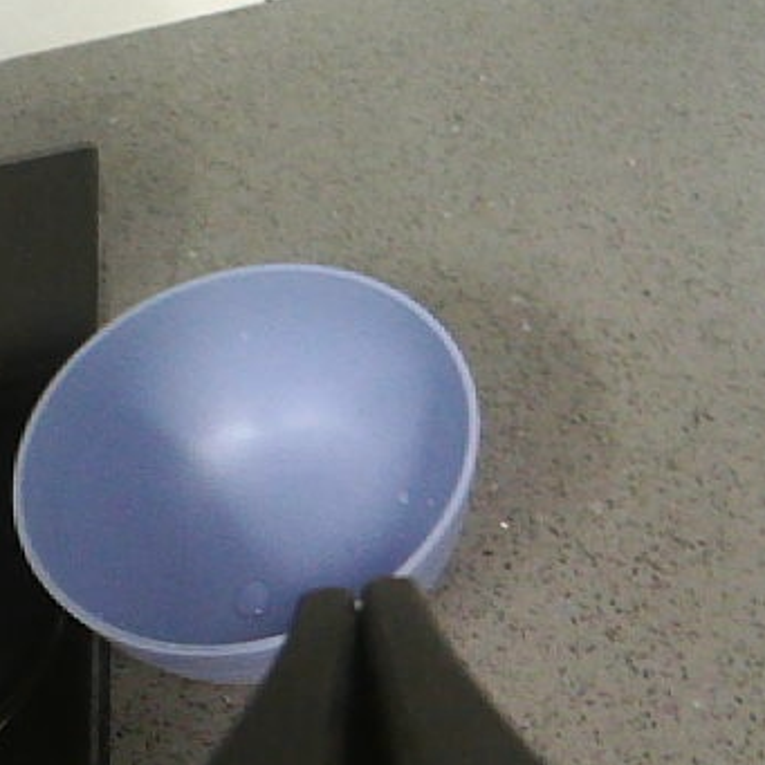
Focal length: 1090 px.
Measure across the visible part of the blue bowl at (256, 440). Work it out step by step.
Actual size: about 14.7 cm
Edge pixels: (39, 576), (459, 352)
Size in pixels = sqrt((459 - 39)^2 + (576 - 352)^2) = 476 px
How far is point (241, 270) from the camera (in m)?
0.393
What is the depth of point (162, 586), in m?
0.367
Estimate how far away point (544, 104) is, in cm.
54.5
